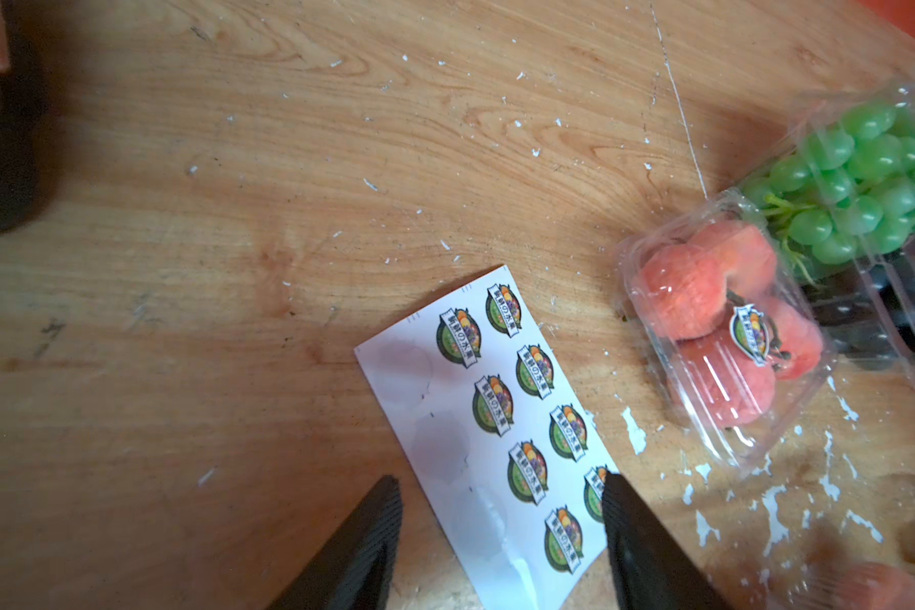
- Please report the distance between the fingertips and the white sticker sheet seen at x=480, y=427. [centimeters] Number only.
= 4.4
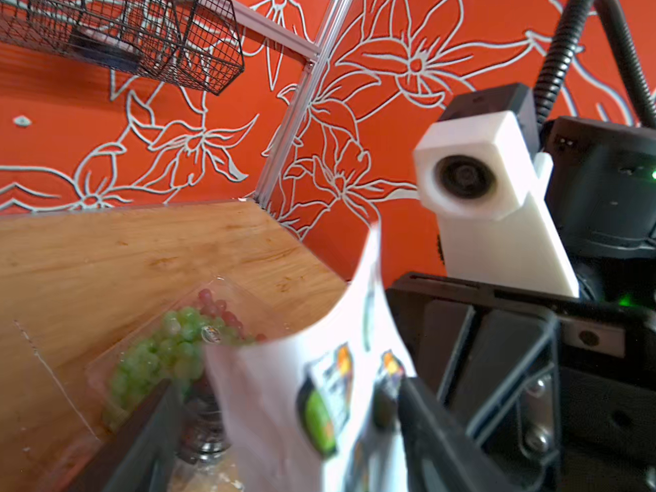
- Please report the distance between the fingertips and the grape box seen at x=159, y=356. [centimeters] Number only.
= 29.4
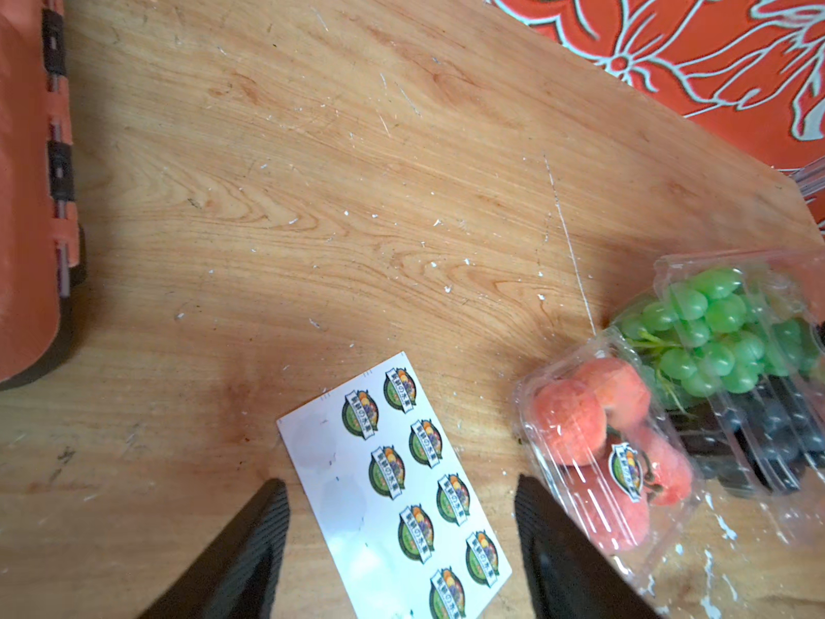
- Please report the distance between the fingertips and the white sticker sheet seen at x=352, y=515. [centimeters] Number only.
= 7.8
